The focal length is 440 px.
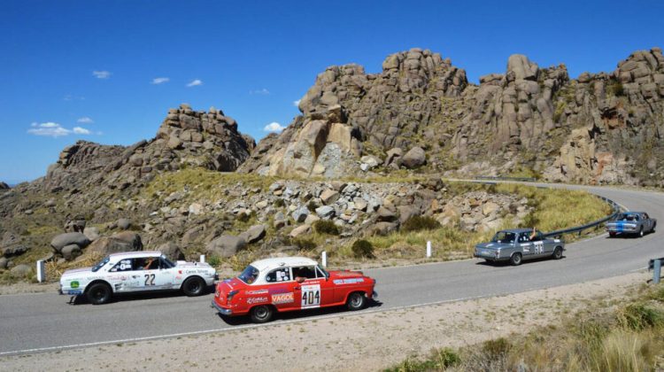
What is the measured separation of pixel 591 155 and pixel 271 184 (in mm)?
37812

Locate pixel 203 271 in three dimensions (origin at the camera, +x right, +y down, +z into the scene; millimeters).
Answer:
(-4540, 3011, 15680)

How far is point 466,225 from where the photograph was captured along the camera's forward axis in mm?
34906

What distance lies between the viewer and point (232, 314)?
474 inches

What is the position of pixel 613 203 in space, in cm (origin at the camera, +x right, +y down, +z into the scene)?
(2049, 126, 3244)

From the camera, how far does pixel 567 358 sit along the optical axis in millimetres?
8148

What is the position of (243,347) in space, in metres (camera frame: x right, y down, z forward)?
(-2.06, 3.78, 10.41)

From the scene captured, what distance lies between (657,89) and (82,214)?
7304 cm

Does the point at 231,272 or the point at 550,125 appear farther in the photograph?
the point at 550,125

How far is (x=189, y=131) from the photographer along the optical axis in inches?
2958

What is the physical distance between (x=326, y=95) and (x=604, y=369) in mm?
70443

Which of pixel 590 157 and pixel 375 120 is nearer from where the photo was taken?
pixel 590 157

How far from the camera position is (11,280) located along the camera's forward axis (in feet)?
62.7

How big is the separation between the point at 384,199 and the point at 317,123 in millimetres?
20540

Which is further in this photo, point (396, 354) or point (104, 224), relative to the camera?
point (104, 224)

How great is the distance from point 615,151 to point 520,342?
52443 mm

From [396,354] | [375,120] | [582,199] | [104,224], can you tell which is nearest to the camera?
[396,354]

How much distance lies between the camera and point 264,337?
441 inches

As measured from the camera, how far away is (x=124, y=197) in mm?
57938

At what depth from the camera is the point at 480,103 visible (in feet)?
240

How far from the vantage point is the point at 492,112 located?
2712 inches

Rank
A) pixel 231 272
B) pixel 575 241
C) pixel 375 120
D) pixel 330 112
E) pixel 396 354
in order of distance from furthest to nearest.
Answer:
1. pixel 375 120
2. pixel 330 112
3. pixel 575 241
4. pixel 231 272
5. pixel 396 354

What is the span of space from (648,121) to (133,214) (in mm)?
62349
